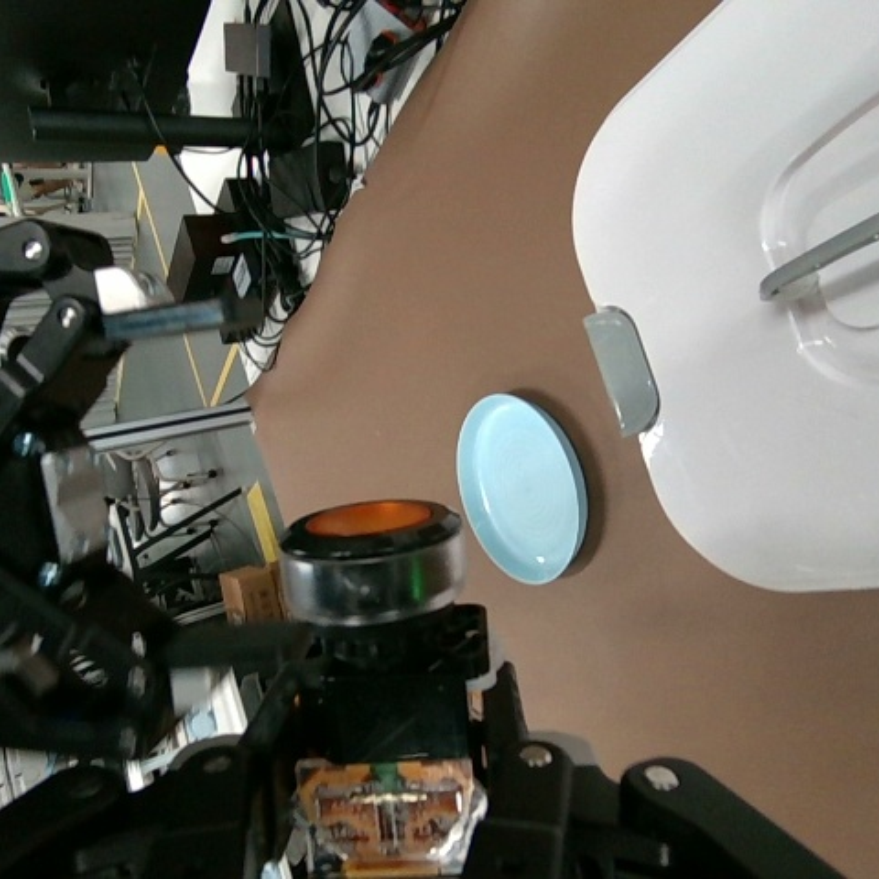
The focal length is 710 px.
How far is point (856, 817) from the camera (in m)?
0.460
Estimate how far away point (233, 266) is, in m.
1.173
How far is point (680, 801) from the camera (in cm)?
10.2
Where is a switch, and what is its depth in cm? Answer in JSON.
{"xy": [376, 550], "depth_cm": 12.5}
